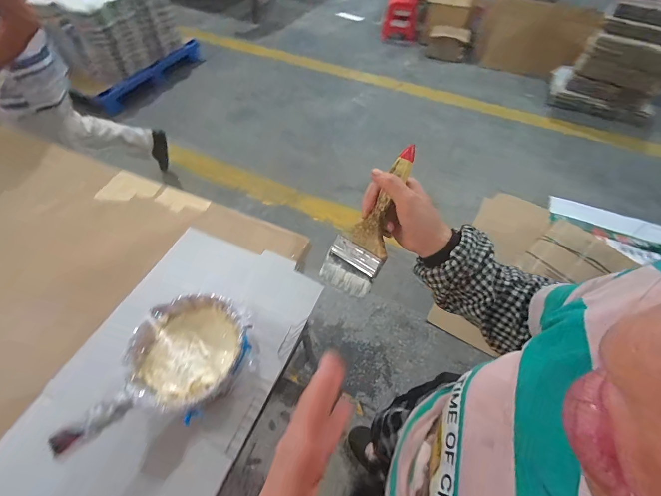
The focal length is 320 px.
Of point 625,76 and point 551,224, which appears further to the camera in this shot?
point 625,76

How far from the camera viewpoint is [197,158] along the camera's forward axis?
1.713 m

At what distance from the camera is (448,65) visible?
2.445m

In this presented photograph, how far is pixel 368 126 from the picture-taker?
2.031 metres

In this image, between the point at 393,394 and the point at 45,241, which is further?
the point at 393,394

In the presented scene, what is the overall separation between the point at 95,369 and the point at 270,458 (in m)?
0.670

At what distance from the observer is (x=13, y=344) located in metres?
0.769

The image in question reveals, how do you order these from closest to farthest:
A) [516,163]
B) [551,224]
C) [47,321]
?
[47,321] → [551,224] → [516,163]

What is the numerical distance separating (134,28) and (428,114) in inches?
72.72

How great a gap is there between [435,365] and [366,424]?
34.5 cm

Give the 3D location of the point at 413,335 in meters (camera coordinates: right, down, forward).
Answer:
(0.337, 0.354, 1.303)

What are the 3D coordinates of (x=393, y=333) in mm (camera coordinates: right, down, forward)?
(256, 348, 1311)

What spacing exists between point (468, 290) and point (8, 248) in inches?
43.96

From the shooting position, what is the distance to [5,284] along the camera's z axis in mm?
813

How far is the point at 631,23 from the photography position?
1784mm

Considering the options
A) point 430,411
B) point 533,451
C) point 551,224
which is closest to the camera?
point 533,451

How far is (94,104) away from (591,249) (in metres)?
2.812

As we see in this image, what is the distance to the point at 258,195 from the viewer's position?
174.1 centimetres

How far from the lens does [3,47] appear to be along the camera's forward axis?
95.1 cm

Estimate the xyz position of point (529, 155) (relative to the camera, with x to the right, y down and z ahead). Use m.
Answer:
(1.184, -0.548, 1.913)

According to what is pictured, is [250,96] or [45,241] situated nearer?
[45,241]

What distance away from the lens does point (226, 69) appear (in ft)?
7.126

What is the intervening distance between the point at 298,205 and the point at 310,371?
840 millimetres
